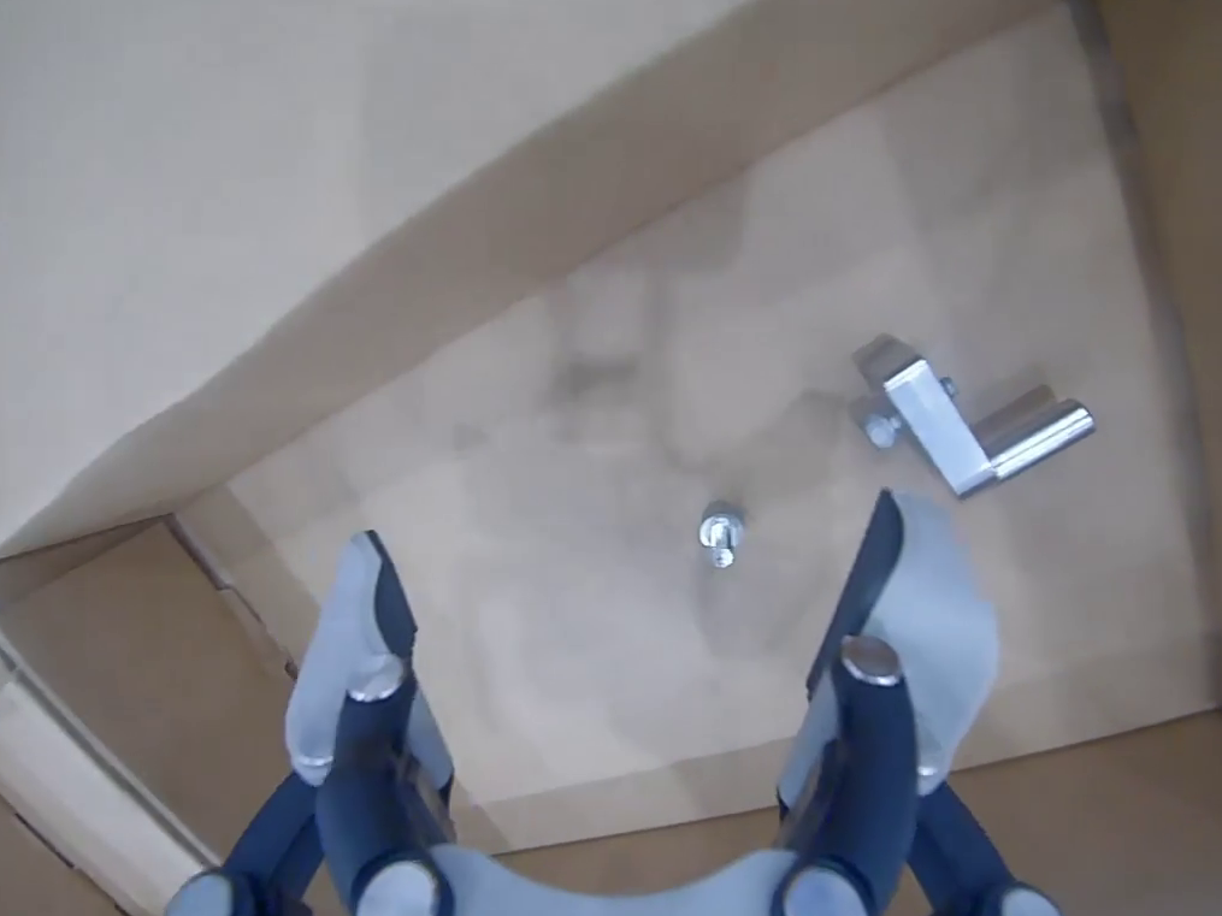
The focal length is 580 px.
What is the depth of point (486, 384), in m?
0.165
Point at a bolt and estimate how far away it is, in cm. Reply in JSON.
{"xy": [716, 535], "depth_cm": 16.3}
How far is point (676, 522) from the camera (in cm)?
17.3
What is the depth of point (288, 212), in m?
0.094
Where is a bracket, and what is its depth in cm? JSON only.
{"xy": [940, 427], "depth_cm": 12.6}
